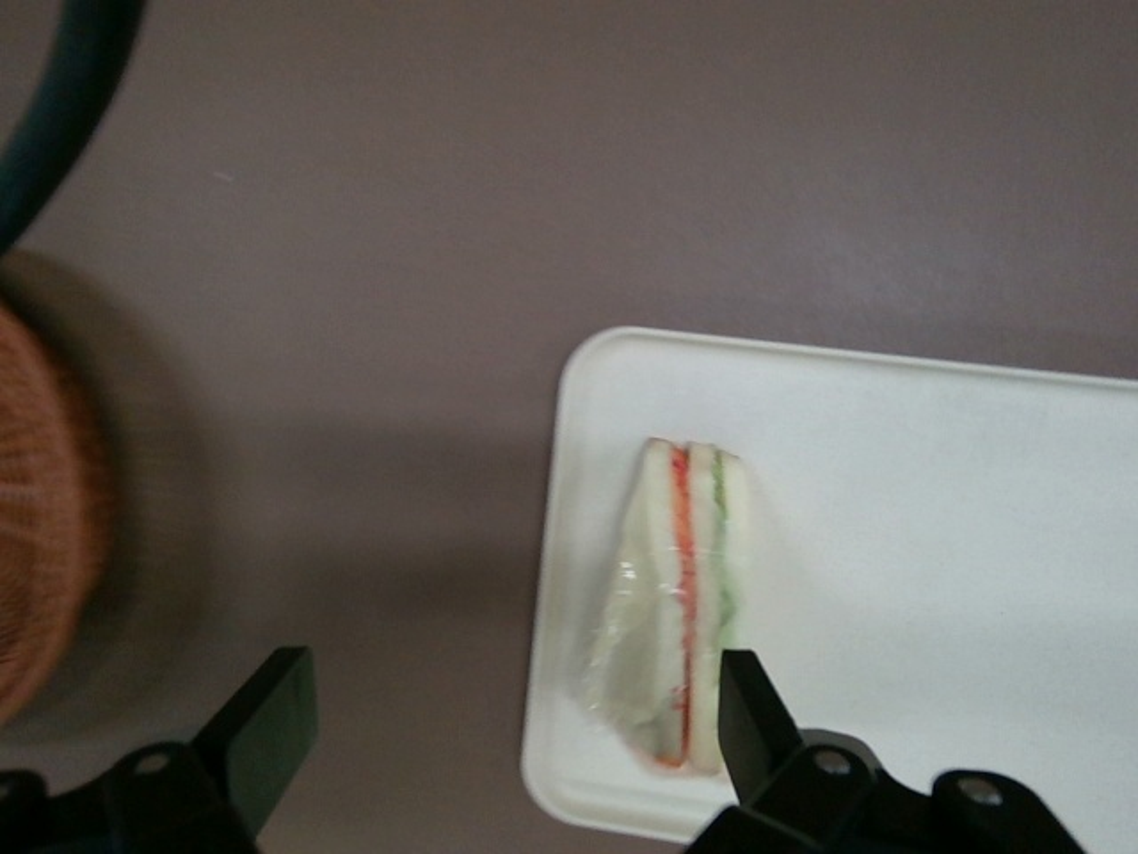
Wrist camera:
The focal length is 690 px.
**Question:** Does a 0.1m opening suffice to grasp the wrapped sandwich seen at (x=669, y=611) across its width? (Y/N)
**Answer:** Y.

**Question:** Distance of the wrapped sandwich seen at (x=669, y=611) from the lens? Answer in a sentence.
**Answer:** The z-distance from the camera to the wrapped sandwich seen at (x=669, y=611) is 0.352m.

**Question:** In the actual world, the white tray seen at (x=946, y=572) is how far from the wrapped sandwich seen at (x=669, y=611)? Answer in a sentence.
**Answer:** The wrapped sandwich seen at (x=669, y=611) lies at a distance from the white tray seen at (x=946, y=572) of about 0.138m.

